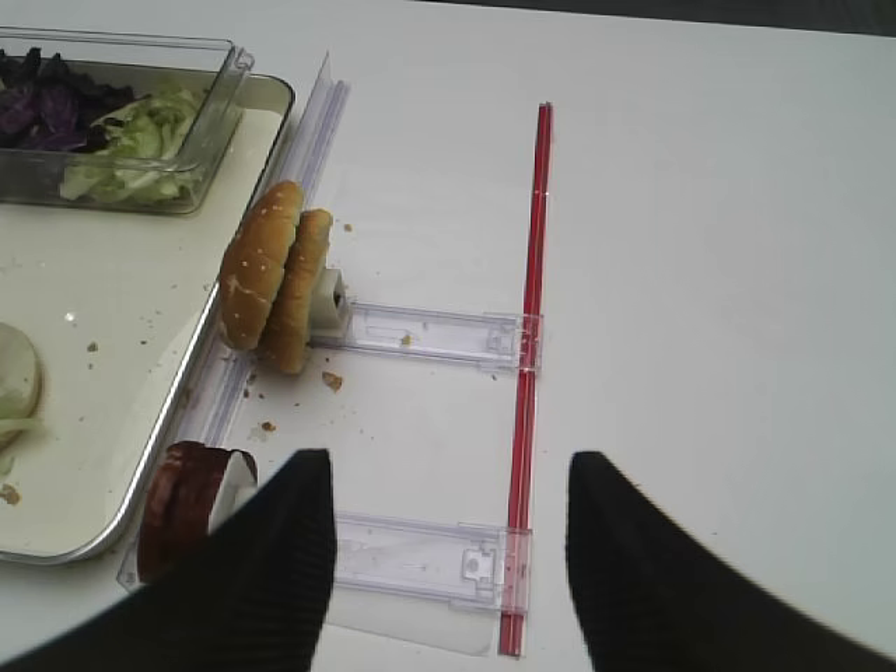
Along the approach direction, how far must the gripper still advance to reach the tray at (107, 290)?
~295mm

Compared with the jaws, is the tray at (107, 290) on the left or the right?
Left

